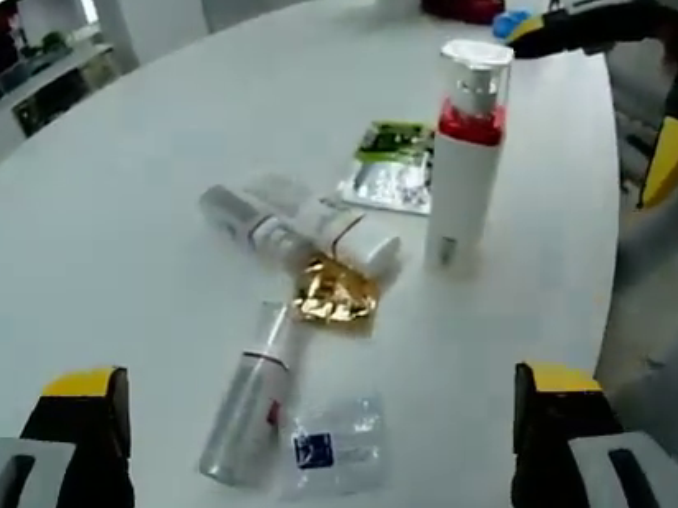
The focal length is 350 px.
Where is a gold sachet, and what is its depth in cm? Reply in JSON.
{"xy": [333, 293], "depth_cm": 25.2}
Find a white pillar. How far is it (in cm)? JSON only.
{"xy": [142, 0], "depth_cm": 196.3}
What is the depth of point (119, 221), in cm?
36.2
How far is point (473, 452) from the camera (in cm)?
15.5
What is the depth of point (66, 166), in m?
0.51
